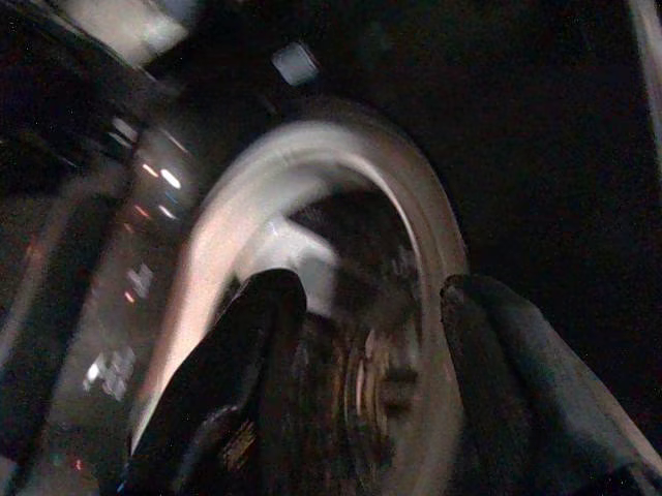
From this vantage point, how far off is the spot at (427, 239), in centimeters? around 29.1 centimeters
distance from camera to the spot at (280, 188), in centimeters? around 46.7 centimeters
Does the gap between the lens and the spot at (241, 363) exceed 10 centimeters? no
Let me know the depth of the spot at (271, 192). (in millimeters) around 472 millimeters
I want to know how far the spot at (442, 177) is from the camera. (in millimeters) around 278 millimeters
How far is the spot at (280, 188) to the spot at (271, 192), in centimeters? around 1.3 centimeters
